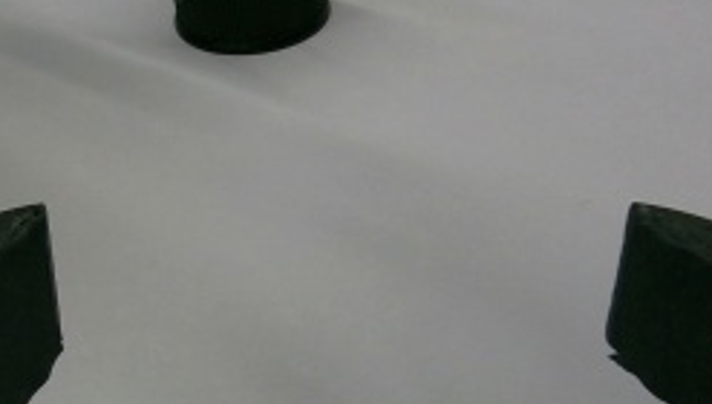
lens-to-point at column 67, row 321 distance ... 0.189 m
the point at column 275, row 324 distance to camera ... 0.191 m
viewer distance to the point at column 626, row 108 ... 0.271 m
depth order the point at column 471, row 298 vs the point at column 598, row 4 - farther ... The point at column 598, row 4
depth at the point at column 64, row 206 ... 0.226 m
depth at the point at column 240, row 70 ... 0.292 m
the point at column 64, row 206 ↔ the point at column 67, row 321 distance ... 0.055 m
